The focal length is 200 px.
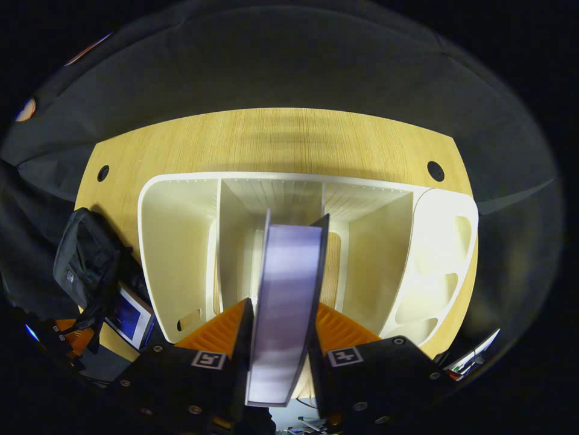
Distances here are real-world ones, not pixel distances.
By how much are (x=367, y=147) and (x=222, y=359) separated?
0.415m

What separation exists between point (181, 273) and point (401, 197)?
0.282 m

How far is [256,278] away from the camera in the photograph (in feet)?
0.979

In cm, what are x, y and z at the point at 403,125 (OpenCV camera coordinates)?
(28.1, -24.8, 35.6)

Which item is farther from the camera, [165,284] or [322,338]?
[165,284]

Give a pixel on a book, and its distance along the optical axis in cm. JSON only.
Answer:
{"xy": [284, 302], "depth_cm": 9.8}

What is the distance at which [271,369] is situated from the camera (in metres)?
0.086

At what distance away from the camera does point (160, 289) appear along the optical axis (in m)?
0.172

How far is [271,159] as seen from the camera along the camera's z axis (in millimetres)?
344

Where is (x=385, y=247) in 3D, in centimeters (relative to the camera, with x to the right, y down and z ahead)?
(10.3, 3.5, 18.7)

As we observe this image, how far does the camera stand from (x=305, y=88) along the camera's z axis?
0.894 feet

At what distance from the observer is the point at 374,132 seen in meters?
0.354

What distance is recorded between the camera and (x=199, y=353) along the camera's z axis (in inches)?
2.30

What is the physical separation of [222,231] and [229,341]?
103mm

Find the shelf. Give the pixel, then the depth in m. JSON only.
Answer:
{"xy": [173, 241], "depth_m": 0.205}

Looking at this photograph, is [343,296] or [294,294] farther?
[343,296]

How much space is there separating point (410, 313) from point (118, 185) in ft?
2.024

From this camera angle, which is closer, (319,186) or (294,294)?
(294,294)

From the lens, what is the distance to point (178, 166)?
0.342 metres
